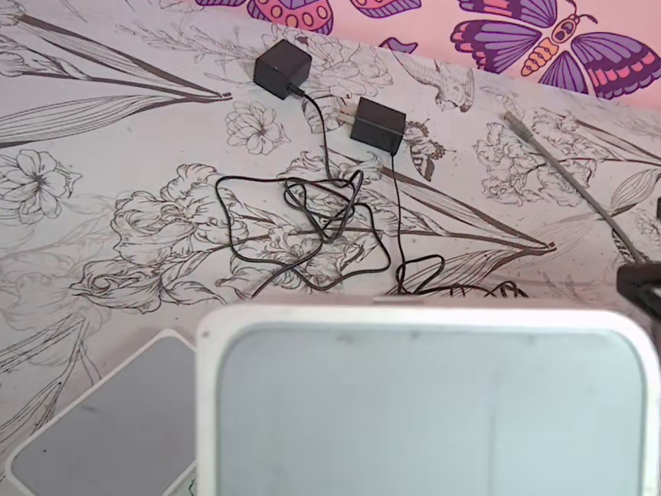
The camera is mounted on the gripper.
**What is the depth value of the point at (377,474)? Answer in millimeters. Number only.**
74

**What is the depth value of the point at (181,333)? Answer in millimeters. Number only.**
356

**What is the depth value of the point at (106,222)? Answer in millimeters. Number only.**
395

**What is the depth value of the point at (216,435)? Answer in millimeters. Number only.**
77

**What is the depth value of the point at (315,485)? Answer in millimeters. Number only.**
75

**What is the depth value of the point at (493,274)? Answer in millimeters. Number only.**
450

